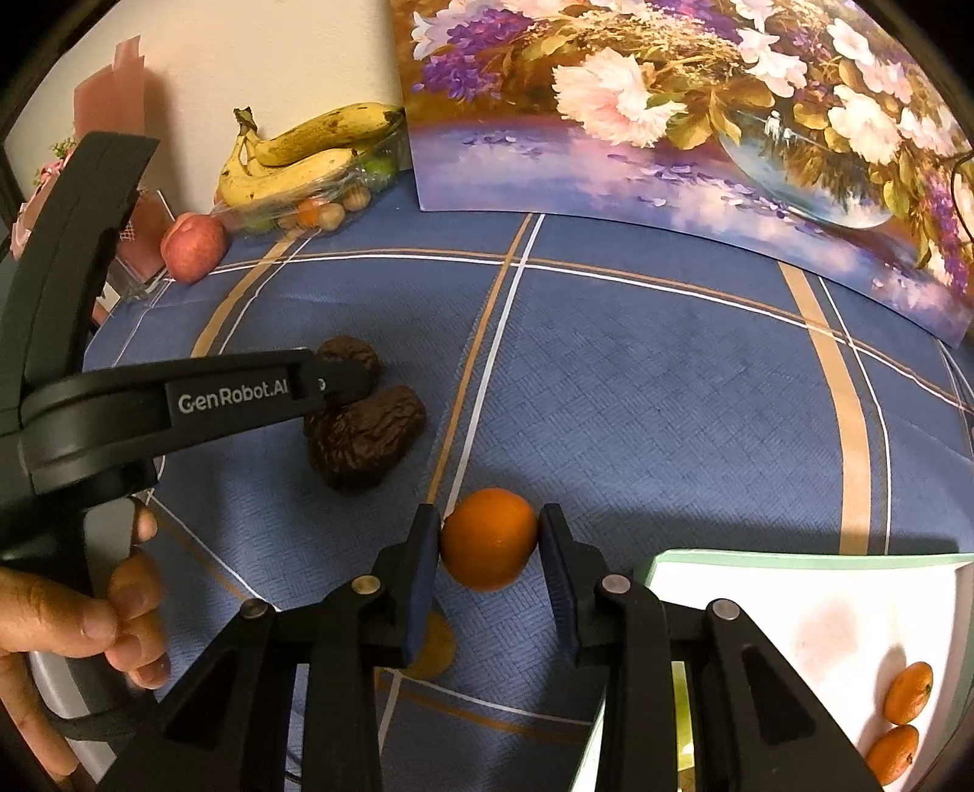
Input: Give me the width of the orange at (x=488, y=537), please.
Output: That'd be about 27 mm.
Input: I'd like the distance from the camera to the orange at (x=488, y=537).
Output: 102 mm or so.
